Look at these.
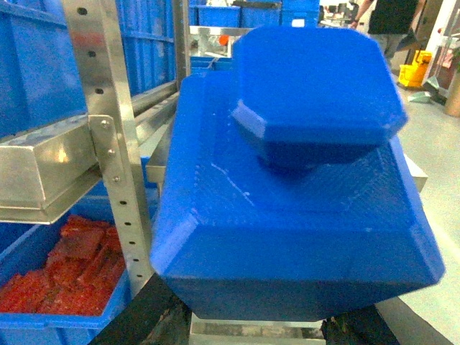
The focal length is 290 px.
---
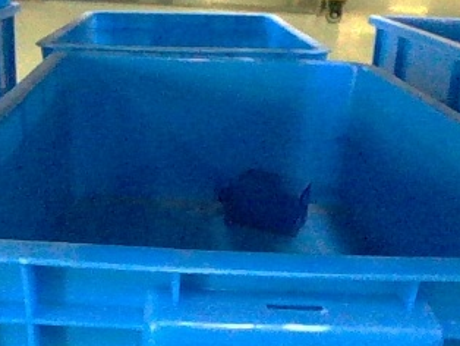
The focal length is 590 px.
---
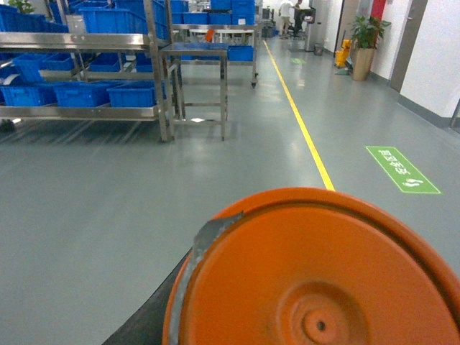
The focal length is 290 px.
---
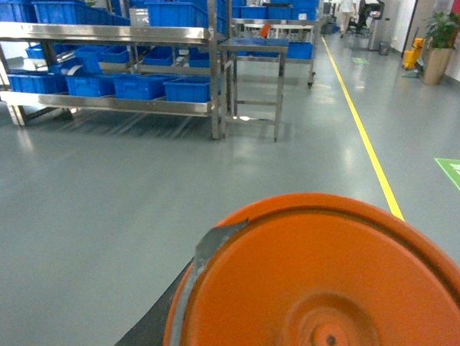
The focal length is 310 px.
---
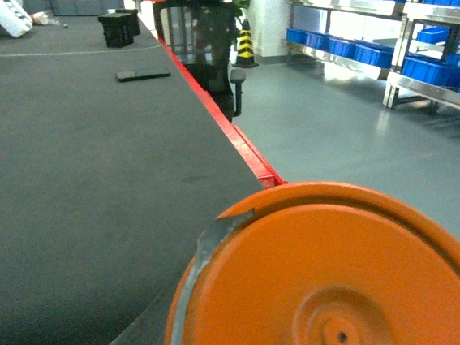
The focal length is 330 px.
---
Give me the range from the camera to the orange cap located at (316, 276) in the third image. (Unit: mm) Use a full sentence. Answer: The distance between the lens and the orange cap located at (316, 276) in the third image is 95 mm.
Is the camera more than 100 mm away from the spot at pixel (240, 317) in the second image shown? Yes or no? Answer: Yes.
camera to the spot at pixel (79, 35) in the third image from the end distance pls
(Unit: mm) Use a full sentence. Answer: The spot at pixel (79, 35) in the third image from the end sits 2018 mm from the camera.
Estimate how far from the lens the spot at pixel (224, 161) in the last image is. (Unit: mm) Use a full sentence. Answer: The distance between the lens and the spot at pixel (224, 161) in the last image is 595 mm.
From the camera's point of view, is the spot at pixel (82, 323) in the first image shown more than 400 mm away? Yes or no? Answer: Yes.
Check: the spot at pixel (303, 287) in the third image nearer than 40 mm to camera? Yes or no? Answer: No.
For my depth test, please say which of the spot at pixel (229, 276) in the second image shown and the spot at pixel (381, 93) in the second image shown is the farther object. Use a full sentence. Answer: For the spot at pixel (229, 276) in the second image shown versus the spot at pixel (381, 93) in the second image shown, the deeper object is the spot at pixel (381, 93) in the second image shown.
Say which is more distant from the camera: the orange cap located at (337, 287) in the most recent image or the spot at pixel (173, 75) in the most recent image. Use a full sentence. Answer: When the orange cap located at (337, 287) in the most recent image and the spot at pixel (173, 75) in the most recent image are compared by camera distance, the farther is the spot at pixel (173, 75) in the most recent image.
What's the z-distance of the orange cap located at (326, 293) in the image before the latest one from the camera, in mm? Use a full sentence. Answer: Looking through the camera, the orange cap located at (326, 293) in the image before the latest one is about 105 mm away.
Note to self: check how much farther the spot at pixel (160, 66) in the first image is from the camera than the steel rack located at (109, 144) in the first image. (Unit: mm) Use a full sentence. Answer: Compared with the steel rack located at (109, 144) in the first image, the spot at pixel (160, 66) in the first image is farther from the lens by 512 mm.
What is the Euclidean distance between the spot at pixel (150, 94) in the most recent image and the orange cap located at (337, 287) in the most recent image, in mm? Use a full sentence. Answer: The spot at pixel (150, 94) in the most recent image and the orange cap located at (337, 287) in the most recent image are 916 mm apart.
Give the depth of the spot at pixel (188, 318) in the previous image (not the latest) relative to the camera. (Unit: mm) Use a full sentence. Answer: The camera sees the spot at pixel (188, 318) in the previous image (not the latest) at a depth of 103 mm.
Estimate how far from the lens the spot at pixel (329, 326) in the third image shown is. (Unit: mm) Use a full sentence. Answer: The scene depth at the spot at pixel (329, 326) in the third image shown is 86 mm.
